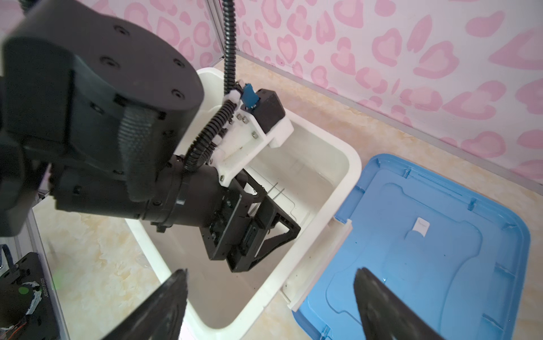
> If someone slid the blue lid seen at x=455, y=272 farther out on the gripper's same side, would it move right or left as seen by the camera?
Right.
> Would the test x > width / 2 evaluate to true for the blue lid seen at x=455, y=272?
Yes.
